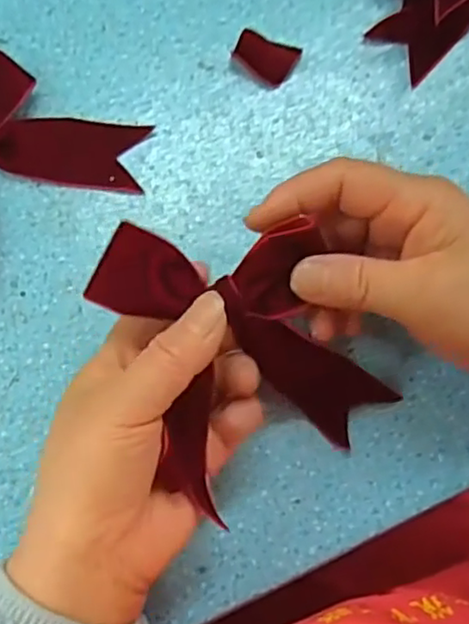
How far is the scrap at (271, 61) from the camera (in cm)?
36.2
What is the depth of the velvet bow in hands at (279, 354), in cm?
29.3
